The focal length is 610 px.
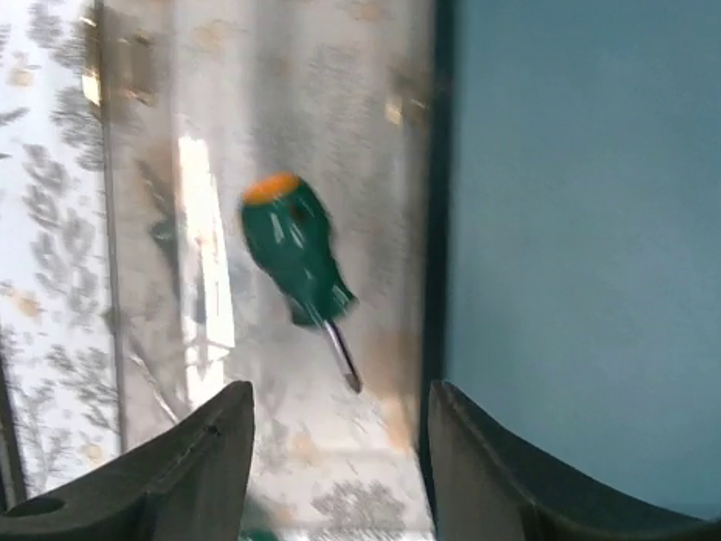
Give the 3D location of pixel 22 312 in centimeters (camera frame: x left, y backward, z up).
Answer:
(19.9, -35.2, -2.5)

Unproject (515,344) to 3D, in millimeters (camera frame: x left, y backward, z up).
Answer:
(-50, -197, -24)

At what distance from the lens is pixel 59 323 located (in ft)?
1.16

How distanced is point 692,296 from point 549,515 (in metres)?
0.15

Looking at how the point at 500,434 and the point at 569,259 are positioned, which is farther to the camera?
the point at 569,259

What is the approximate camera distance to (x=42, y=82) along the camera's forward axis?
13.21 inches

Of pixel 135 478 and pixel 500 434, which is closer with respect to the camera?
pixel 135 478

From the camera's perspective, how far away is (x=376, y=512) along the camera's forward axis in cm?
37.2

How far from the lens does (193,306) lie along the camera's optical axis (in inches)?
13.91

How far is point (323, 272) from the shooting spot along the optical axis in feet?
0.77

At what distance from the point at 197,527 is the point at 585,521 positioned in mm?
57

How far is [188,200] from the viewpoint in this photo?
0.34 m

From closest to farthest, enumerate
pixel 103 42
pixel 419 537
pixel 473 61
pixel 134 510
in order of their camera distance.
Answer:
pixel 134 510 → pixel 473 61 → pixel 103 42 → pixel 419 537

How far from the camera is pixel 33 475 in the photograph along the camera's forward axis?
1.196 feet

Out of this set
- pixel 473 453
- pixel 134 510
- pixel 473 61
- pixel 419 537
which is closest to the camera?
pixel 134 510

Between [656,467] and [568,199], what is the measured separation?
3.77 inches

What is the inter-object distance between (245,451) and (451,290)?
0.09 meters

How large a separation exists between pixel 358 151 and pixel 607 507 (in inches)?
11.40

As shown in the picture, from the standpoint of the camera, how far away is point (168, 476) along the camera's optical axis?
0.276 ft

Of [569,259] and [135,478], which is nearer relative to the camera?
[135,478]

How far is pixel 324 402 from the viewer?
0.36 m

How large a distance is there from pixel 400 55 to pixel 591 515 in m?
0.31

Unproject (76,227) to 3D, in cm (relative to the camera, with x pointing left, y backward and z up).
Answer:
(16.2, -34.6, 2.5)
